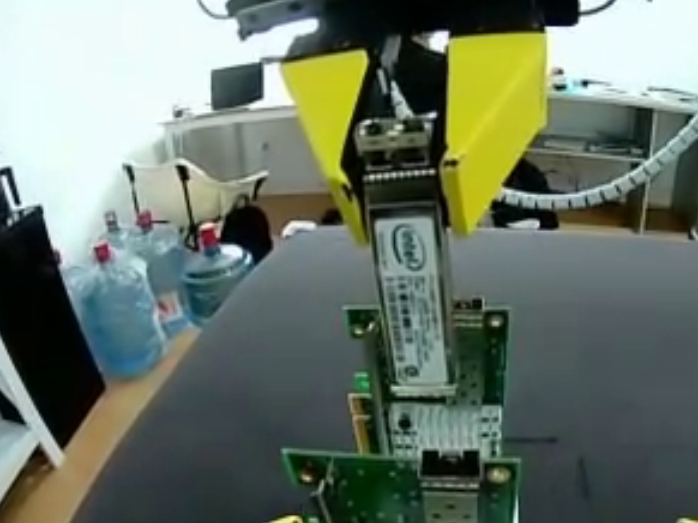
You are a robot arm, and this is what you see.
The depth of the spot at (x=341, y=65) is 15 cm.
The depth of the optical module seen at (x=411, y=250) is 12 cm.
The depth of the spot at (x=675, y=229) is 242 cm.
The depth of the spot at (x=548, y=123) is 255 cm.
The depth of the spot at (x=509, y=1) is 14 cm.
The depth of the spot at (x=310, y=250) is 63 cm.
